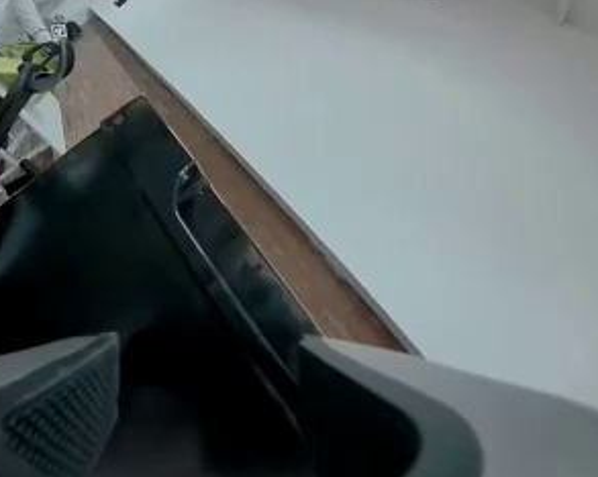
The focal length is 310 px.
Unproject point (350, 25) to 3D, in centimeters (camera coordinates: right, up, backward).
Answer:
(31.1, 103.9, -136.5)

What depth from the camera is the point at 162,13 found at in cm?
199.7

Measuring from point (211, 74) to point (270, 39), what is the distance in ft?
1.24

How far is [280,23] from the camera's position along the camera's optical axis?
1495 mm

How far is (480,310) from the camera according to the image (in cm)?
76.7

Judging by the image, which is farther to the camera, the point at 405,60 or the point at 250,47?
the point at 250,47

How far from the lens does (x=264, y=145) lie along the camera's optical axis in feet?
3.62

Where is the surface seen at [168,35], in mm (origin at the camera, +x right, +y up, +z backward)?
(-859, 1444, -1750)

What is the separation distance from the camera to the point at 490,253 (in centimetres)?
82.1

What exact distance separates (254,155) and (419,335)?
2.526 ft

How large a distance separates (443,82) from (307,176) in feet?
2.19

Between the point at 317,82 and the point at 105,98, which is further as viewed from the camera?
the point at 105,98

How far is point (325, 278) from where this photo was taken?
0.98 meters

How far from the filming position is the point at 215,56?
1472mm

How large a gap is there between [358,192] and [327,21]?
108.5 cm

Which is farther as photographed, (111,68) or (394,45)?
(111,68)

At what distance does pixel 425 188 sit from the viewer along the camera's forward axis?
93.2cm

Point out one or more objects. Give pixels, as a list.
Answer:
- door [98,261]
